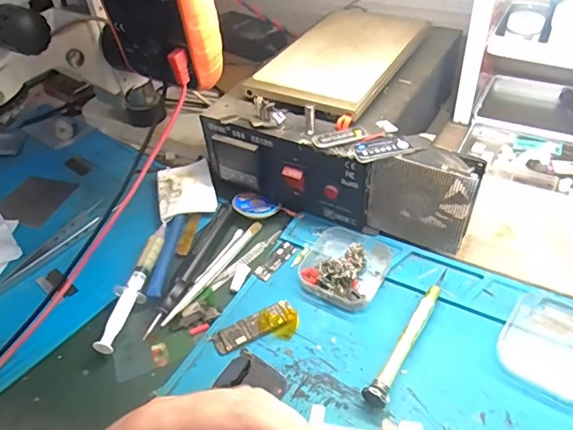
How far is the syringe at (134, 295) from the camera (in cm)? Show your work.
Opposite edges: (166, 227), (92, 347)
Physical size across the view ≈ 11.8 cm
Apparent size = √((166 - 92)² + (347 - 227)²) = 141 px
Focal length ≈ 480 px
Distance from the camera = focal length × physical size / apparent size = 480 × 11.8 / 141 = 40.2 cm
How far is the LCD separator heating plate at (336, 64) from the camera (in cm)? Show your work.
Opposite edges: (245, 94), (429, 24)
Physical size across the view ≈ 19.1 cm
Apparent size = √((429 - 245)² + (94 - 24)²) = 197 px
Distance from the camera = focal length × physical size / apparent size = 480 × 19.1 / 197 = 46.5 cm
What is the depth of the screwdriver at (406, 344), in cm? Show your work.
Opposite edges: (444, 269), (374, 407)
Physical size across the view ≈ 11.1 cm
Apparent size = √((444 - 374)² + (407 - 269)²) = 155 px
Distance from the camera = focal length × physical size / apparent size = 480 × 11.1 / 155 = 34.4 cm
